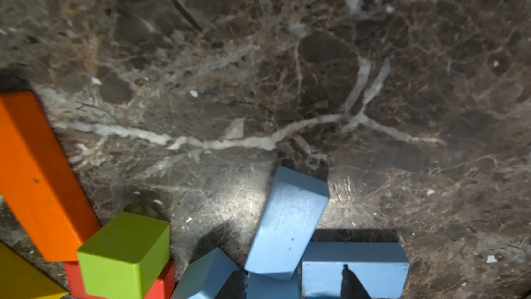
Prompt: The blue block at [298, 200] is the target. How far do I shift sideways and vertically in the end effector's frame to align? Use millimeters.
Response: right 3 millimeters, up 23 millimeters

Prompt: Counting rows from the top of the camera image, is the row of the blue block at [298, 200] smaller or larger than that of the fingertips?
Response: smaller

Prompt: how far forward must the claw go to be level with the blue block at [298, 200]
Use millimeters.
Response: approx. 22 millimeters

